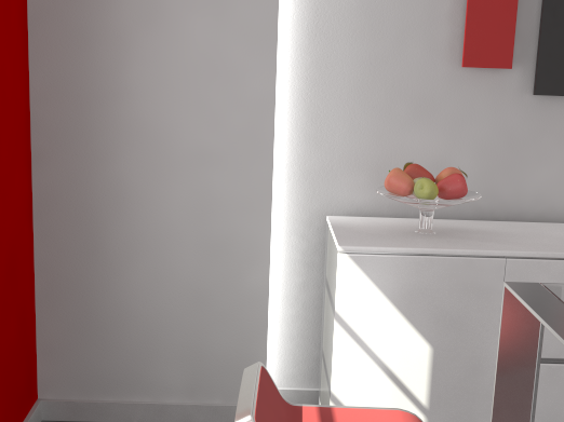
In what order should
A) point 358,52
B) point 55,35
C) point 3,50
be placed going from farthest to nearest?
point 358,52, point 55,35, point 3,50

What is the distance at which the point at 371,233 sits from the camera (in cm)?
363

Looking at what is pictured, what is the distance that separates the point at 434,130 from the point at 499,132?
27 centimetres

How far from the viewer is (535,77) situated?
3931 mm

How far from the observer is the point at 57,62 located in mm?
3725

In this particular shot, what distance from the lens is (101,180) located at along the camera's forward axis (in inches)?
150

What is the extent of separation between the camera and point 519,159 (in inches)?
159

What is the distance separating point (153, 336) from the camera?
3.92 m

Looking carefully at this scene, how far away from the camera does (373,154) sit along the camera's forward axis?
4022 millimetres

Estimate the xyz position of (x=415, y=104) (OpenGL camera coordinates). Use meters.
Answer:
(0.55, 0.44, -3.99)

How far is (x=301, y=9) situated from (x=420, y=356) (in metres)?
1.48

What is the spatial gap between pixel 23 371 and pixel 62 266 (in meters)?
0.45

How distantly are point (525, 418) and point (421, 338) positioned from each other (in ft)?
3.35

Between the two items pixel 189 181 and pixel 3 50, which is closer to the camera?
pixel 3 50

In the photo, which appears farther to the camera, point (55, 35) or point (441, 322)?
point (55, 35)

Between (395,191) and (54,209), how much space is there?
135 cm

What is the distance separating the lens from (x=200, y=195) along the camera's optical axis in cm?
382

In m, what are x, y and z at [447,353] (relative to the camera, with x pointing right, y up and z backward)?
(0.60, -0.52, -3.46)

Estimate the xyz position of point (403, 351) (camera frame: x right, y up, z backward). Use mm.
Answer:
(442, -510, -3456)

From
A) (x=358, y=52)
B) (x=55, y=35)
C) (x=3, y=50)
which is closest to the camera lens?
(x=3, y=50)

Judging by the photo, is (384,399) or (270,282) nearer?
(384,399)

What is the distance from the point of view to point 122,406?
13.0 feet

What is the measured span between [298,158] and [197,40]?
65 cm
